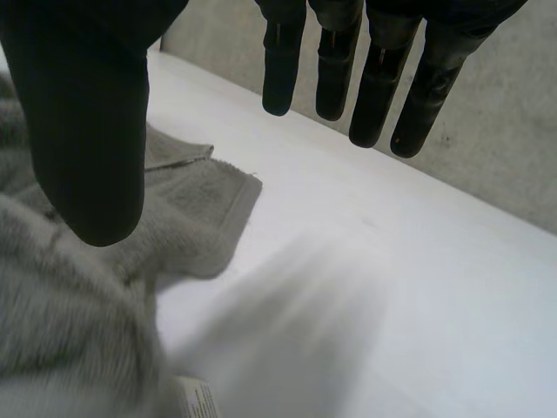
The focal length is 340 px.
Between the surface at (207, 51) and the surface at (186, 318), the one that lies farther from the camera is the surface at (207, 51).
The surface at (251, 291) sits 25.1 cm from the camera.
Of the surface at (193, 246) and the surface at (400, 247), the one nearer the lens is the surface at (193, 246).
The z-distance from the camera to the surface at (270, 152) is 52.7 cm.
Measured from the camera, the surface at (525, 97) is 56.6 cm away.
